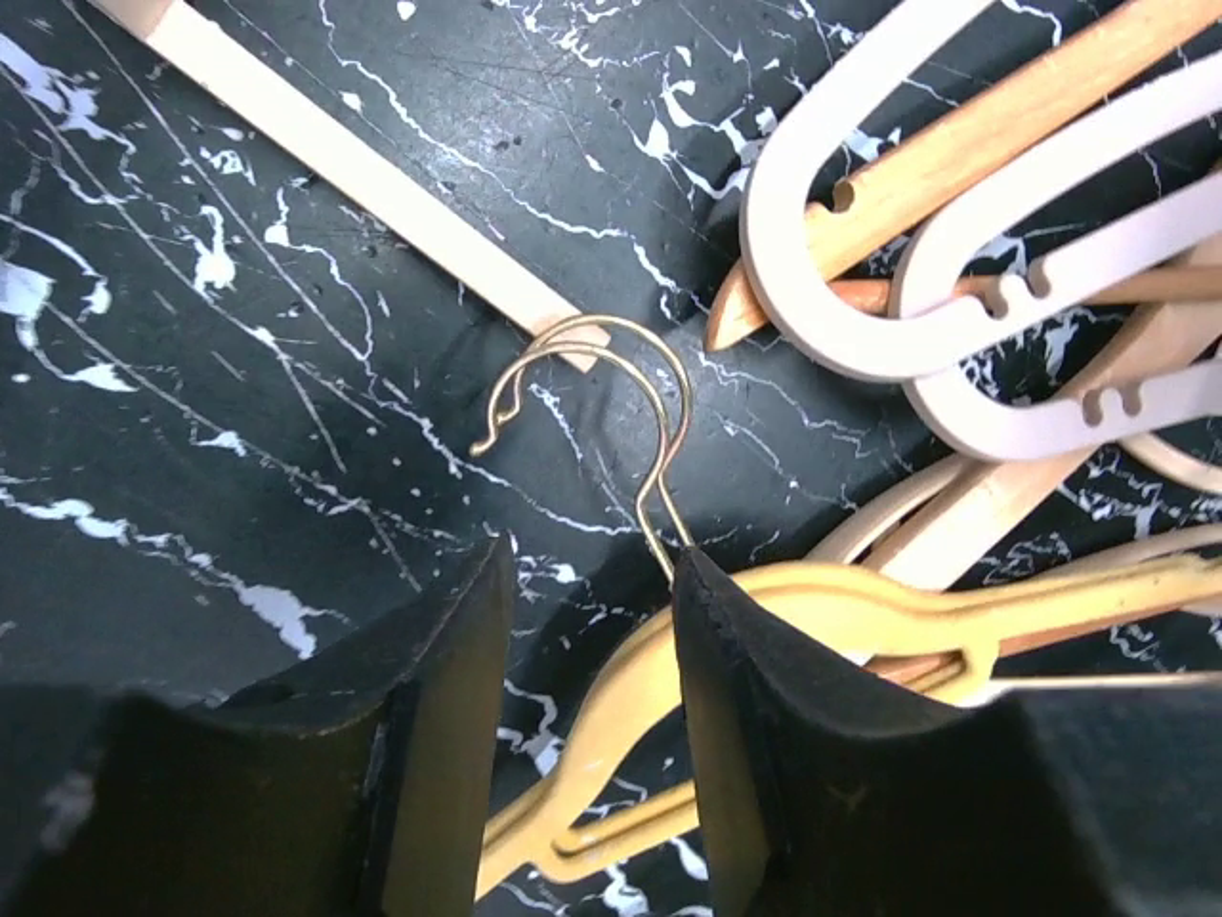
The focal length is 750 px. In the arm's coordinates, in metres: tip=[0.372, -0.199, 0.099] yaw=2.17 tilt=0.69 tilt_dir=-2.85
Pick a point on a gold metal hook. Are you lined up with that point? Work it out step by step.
Gold metal hook: at (499, 419)
Spot straight below the gripper: (526, 469)
Offset right in the picture ≈ -0.008 m
Offset up in the picture ≈ 0.016 m
Picture right, in the arm's axes = (cos(yaw), sin(yaw)) = (cos(2.17), sin(2.17)) = (-0.564, 0.826)
Picture up, in the arm's axes = (-sin(yaw), cos(yaw)) = (-0.826, -0.564)
Move = offset right × picture right + offset up × picture up = -0.008 × (-0.564, 0.826) + 0.016 × (-0.826, -0.564) = (-0.009, -0.016) m
Target = tip + move = (0.372, -0.199) + (-0.009, -0.016) = (0.363, -0.215) m
Distance to move = √((-0.009)² + (-0.016)²) = 0.018 m
Lined up (within 0.02 m)? 0.018 < 0.02, so yes
